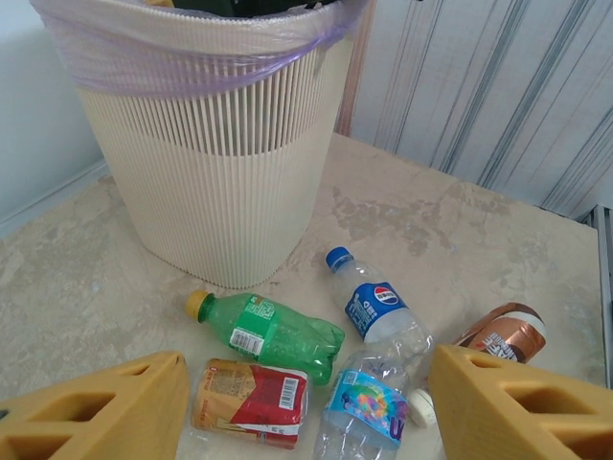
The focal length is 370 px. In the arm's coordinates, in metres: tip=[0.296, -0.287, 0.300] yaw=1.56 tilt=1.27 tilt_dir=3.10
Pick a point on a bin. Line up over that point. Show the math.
Bin: pixel (212, 110)
Going straight down, the gripper lands: below the picture
Offset right in the picture ≈ -0.063 m
Offset up in the picture ≈ 0.206 m
Picture right, in the arm's axes = (cos(yaw), sin(yaw)) = (cos(1.56), sin(1.56)) = (0.011, 1.000)
Picture up, in the arm's axes = (-sin(yaw), cos(yaw)) = (-1.000, 0.011)
Move = offset right × picture right + offset up × picture up = -0.063 × (0.011, 1.000) + 0.206 × (-1.000, 0.011) = (-0.207, -0.061) m
Target = tip + move = (0.296, -0.287) + (-0.207, -0.061) = (0.089, -0.348) m
Distance to move = √((-0.207)² + (-0.061)²) = 0.216 m
Already lined up (within 0.02 m)? 0.216 ≥ 0.02, so no
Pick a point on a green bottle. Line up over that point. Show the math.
Green bottle: pixel (269, 333)
Going straight down, the gripper lands: below the picture
Offset right in the picture ≈ -0.015 m
Offset up in the picture ≈ 0.141 m
Picture right, in the arm's axes = (cos(yaw), sin(yaw)) = (cos(1.56), sin(1.56)) = (0.011, 1.000)
Picture up, in the arm's axes = (-sin(yaw), cos(yaw)) = (-1.000, 0.011)
Move = offset right × picture right + offset up × picture up = -0.015 × (0.011, 1.000) + 0.141 × (-1.000, 0.011) = (-0.141, -0.013) m
Target = tip + move = (0.296, -0.287) + (-0.141, -0.013) = (0.155, -0.300) m
Distance to move = √((-0.141)² + (-0.013)²) = 0.142 m
Already lined up (within 0.02 m)? 0.142 ≥ 0.02, so no
